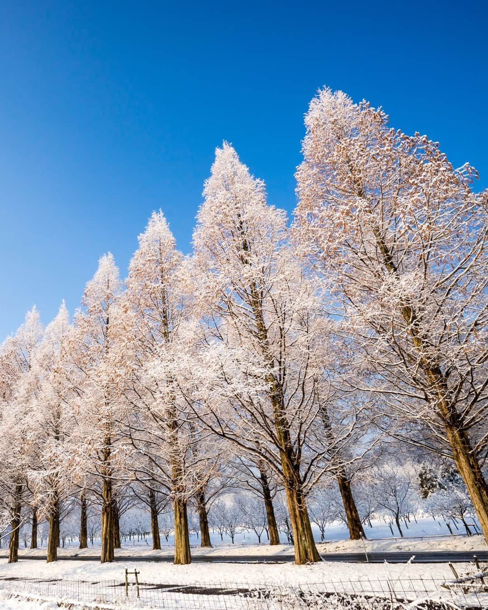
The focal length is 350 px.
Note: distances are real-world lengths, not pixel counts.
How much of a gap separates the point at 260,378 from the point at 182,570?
7.15 meters

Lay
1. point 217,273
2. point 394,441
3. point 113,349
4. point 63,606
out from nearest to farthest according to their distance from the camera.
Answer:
point 63,606 < point 217,273 < point 113,349 < point 394,441

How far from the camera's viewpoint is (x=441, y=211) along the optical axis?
23.5 feet

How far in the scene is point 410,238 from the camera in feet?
27.6

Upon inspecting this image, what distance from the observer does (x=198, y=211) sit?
12219 mm

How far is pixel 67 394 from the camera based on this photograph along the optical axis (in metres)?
17.5

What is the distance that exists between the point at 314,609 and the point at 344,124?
11.4 m

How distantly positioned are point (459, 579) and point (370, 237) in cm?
642

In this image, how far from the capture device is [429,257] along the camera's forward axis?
314 inches

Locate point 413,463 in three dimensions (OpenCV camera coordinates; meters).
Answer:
(11.26, 10.57, 23.30)

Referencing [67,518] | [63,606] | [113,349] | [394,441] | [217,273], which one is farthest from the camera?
[67,518]

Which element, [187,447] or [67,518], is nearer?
[187,447]

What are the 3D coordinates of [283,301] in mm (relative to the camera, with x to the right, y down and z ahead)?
(1197, -101, 10477)

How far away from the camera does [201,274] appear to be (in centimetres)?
1182

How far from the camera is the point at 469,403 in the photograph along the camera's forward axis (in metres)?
7.31

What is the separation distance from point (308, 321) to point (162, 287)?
22.3 feet

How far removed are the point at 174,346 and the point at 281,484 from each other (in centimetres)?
561

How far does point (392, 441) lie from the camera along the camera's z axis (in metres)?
15.7

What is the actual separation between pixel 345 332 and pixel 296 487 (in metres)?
4.46

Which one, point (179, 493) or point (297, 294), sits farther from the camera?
point (179, 493)

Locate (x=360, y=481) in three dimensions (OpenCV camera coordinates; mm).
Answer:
(6601, 9998, 19781)

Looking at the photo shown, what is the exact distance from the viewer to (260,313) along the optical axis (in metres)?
11.2

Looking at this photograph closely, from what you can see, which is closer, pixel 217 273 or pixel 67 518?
pixel 217 273
